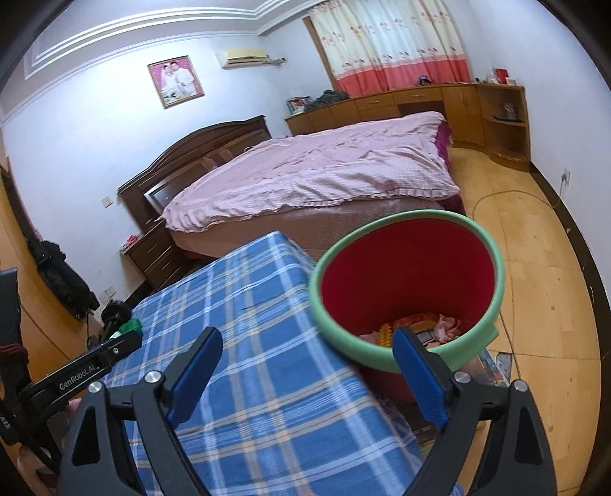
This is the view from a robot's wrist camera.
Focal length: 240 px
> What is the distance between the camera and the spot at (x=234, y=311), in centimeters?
35.2 cm
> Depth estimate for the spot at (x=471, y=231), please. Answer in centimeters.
25.6 cm
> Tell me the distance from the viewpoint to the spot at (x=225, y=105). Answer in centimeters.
226.8 cm
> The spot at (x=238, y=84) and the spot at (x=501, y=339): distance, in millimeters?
3570 mm
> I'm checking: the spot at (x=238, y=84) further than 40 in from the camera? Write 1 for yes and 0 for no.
1
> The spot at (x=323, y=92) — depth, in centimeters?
283.3 cm
